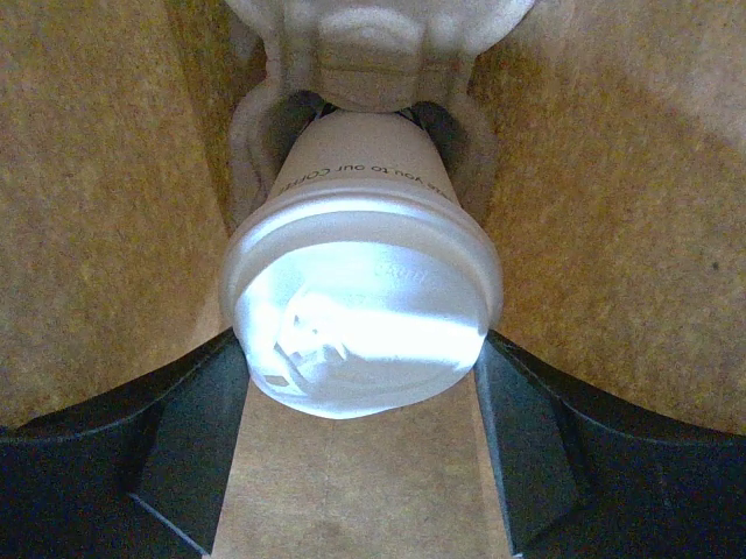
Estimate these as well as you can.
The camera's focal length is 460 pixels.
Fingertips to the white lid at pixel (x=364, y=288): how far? 4.6 cm
